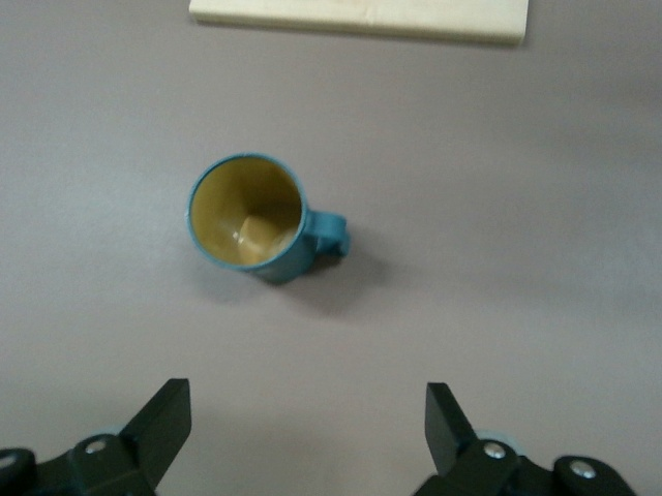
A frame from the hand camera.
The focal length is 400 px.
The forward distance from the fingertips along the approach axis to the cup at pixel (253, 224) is 20 centimeters.
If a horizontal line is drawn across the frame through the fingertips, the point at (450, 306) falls above it.
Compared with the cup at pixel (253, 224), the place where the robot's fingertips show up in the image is lower.
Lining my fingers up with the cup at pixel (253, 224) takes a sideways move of 6 centimeters to the left.
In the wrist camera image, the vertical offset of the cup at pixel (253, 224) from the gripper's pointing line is 7 centimeters up.
